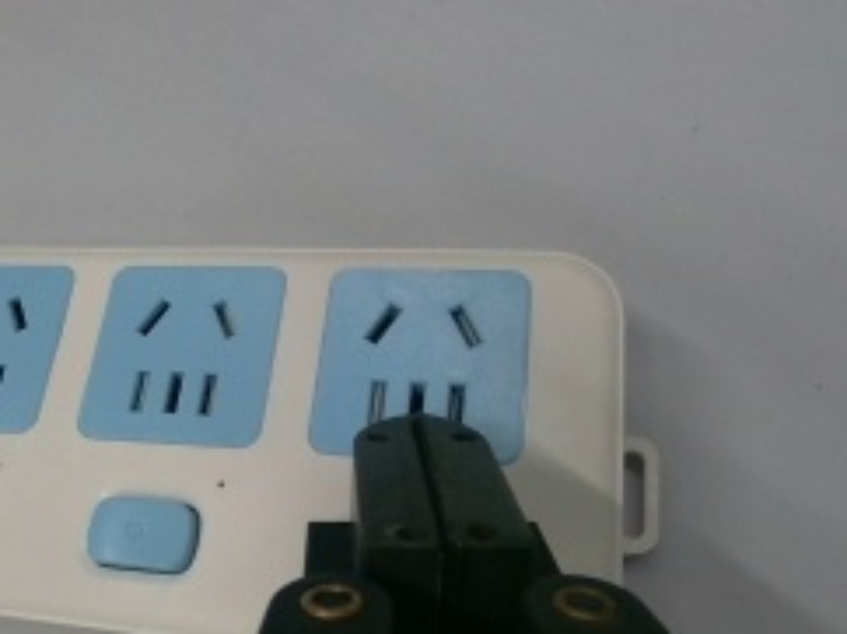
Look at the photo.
camera-to-power strip distance (cm) = 13.4
the blue switch button near (141, 530)_width (cm) = 1.1
the blue switch button near (141, 530) depth (cm) = 12.4
measured distance the blue switch button near (141, 530) to the power strip near (50, 429) (cm) = 2.7
